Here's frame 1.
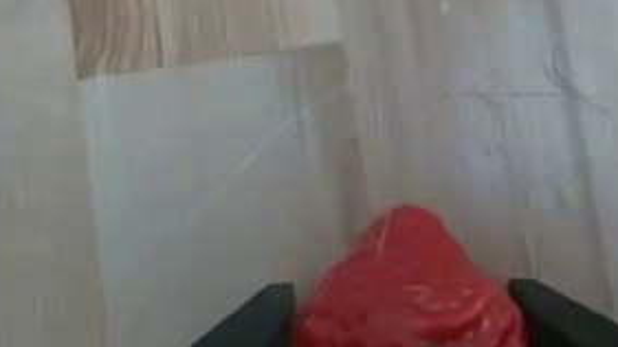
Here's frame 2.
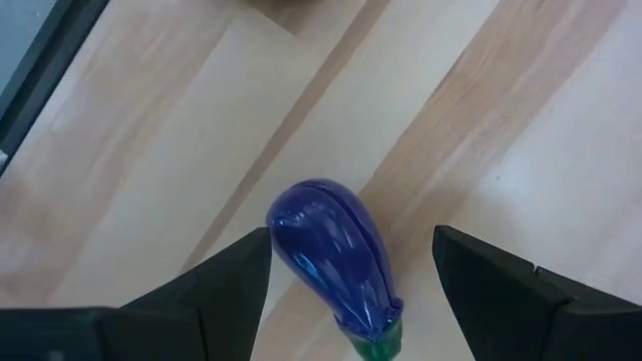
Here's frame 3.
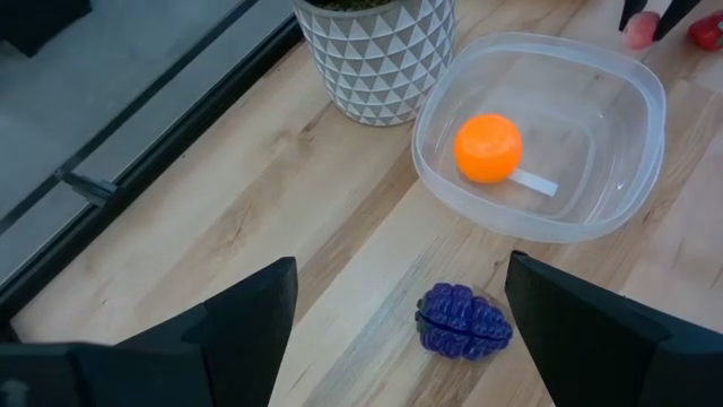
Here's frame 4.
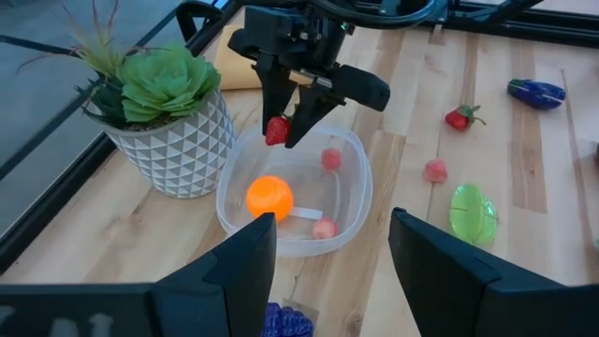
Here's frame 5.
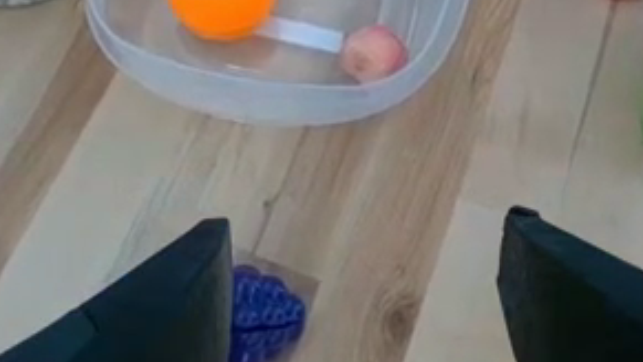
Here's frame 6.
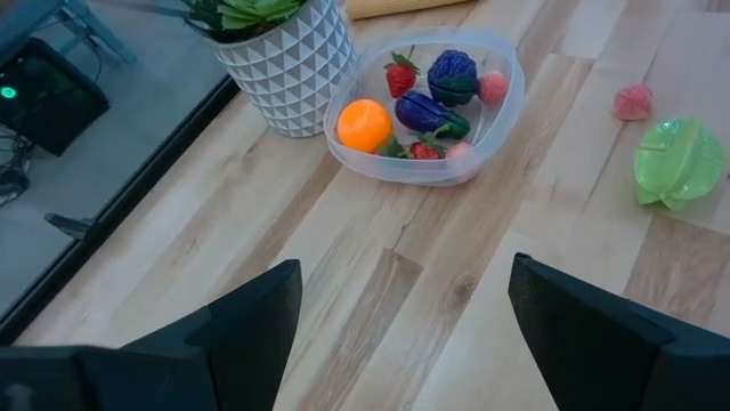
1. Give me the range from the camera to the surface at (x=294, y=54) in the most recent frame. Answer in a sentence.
The photo places the surface at (x=294, y=54) in the most recent frame at a depth of 13.3 inches.
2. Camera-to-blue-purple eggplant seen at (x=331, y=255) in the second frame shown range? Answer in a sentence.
The blue-purple eggplant seen at (x=331, y=255) in the second frame shown appears at a camera distance of 4.2 inches.
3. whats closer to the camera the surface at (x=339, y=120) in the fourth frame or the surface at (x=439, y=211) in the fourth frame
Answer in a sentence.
Comparing the surface at (x=339, y=120) in the fourth frame with the surface at (x=439, y=211) in the fourth frame, the nearer to the camera is the surface at (x=439, y=211) in the fourth frame.
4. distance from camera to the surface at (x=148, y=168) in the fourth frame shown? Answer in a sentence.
In camera coordinates, the surface at (x=148, y=168) in the fourth frame shown has a depth of 13.4 inches.
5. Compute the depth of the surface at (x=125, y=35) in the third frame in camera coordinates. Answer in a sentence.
Along the camera's viewing axis, the surface at (x=125, y=35) in the third frame is 83.6 inches out.
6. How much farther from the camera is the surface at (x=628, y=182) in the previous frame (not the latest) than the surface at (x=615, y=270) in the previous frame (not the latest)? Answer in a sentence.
The surface at (x=628, y=182) in the previous frame (not the latest) is farther from the camera than the surface at (x=615, y=270) in the previous frame (not the latest) by 9.9 inches.
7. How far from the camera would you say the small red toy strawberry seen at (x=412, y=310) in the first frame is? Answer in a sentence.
Relative to the camera, the small red toy strawberry seen at (x=412, y=310) in the first frame sits at a depth of 3.3 inches.
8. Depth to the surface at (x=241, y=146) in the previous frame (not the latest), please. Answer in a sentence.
Relative to the camera, the surface at (x=241, y=146) in the previous frame (not the latest) sits at a depth of 13.3 inches.
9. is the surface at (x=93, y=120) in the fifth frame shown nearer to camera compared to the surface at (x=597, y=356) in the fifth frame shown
no
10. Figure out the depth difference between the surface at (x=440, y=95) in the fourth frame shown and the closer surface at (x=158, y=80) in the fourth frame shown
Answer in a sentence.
The extra depth of the surface at (x=440, y=95) in the fourth frame shown over the surface at (x=158, y=80) in the fourth frame shown is 7.2 inches.
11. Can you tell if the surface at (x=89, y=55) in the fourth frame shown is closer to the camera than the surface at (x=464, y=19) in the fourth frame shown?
yes
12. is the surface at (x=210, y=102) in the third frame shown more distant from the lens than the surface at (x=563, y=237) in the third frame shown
yes
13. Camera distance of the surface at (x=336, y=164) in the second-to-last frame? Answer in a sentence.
The depth at the surface at (x=336, y=164) in the second-to-last frame is 13.2 inches.
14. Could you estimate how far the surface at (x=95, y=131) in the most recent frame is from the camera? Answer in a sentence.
The depth of the surface at (x=95, y=131) in the most recent frame is 91.5 inches.
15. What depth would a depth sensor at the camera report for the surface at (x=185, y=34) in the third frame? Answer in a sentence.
The z-distance from the camera to the surface at (x=185, y=34) in the third frame is 79.9 inches.
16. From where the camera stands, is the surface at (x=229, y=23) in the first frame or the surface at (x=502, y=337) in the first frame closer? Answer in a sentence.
Looking at the surface at (x=229, y=23) in the first frame and the surface at (x=502, y=337) in the first frame, the camera sits closer to the surface at (x=502, y=337) in the first frame.
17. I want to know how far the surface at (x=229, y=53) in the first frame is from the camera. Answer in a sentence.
The photo places the surface at (x=229, y=53) in the first frame at a depth of 4.6 inches.
